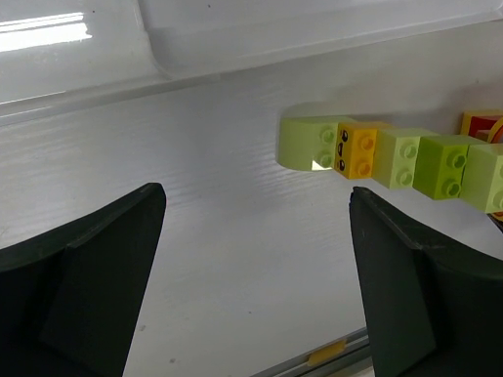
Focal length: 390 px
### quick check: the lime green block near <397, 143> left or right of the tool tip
right

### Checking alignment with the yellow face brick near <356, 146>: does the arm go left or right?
right

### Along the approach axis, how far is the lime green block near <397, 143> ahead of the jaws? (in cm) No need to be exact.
about 6 centimeters

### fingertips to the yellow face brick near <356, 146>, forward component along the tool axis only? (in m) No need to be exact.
about 0.06 meters

